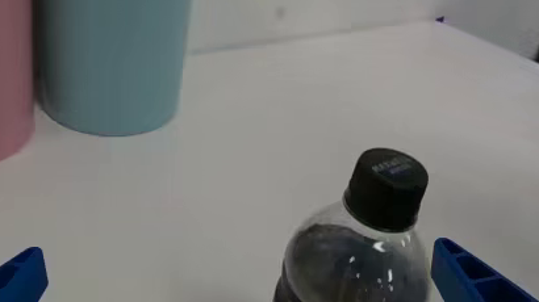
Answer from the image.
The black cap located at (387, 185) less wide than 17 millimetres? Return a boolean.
false
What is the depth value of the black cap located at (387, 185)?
~202 millimetres
